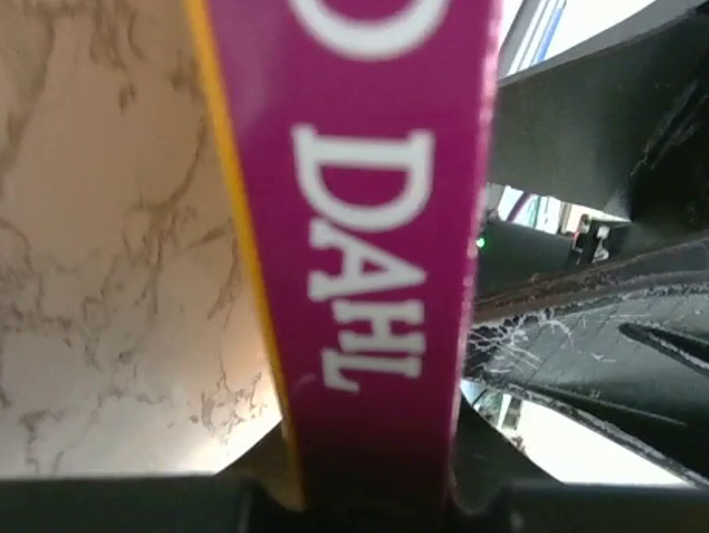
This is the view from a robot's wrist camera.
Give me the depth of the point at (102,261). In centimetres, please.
It's about 10.3 cm away.
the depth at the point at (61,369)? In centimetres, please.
Its depth is about 10.1 cm.
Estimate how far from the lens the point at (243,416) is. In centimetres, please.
I'd say 17.0 cm.
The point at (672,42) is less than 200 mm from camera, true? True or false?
true
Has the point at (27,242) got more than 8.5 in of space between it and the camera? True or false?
false
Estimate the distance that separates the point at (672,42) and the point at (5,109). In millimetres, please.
That's roughly 149 mm.
